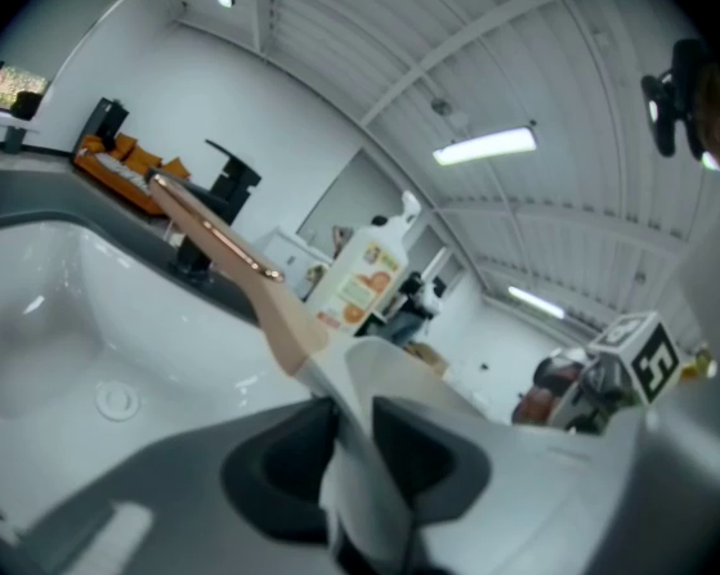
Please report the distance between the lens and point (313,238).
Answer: 2.8 m
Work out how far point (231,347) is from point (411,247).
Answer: 3.5 m
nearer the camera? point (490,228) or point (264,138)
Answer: Point (264,138)
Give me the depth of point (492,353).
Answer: 3.8 m
